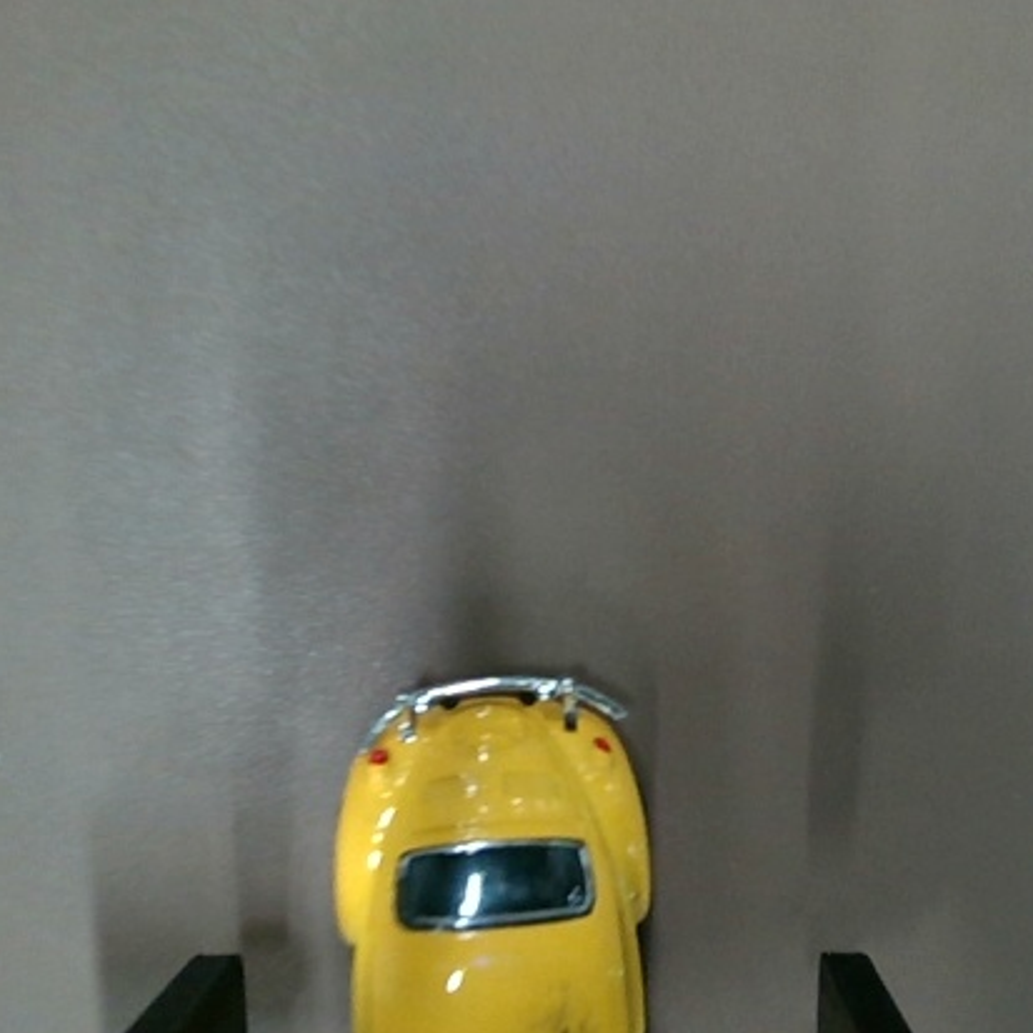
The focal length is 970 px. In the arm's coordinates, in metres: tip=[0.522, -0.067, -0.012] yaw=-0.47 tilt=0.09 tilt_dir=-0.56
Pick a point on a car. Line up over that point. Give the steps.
Car: pixel (496, 971)
Spot straight below the gripper: (534, 972)
Error right in the image ≈ -0.005 m
Error up in the image ≈ 0.020 m
Image right, in the arm's axes = (cos(yaw), sin(yaw)) = (cos(-0.47), sin(-0.47)) = (0.892, -0.453)
Image up, in the arm's axes = (-sin(yaw), cos(yaw)) = (0.453, 0.892)
Move = error right × image right + error up × image up = -0.005 × (0.892, -0.453) + 0.020 × (0.453, 0.892) = (0.005, 0.020) m
New position = tip + move = (0.522, -0.067) + (0.005, 0.020) = (0.527, -0.047) m
Length of the move = √(0.005² + 0.020²) = 0.021 m
Lined up already (within 0.02 m)? 0.021 ≥ 0.02, so no
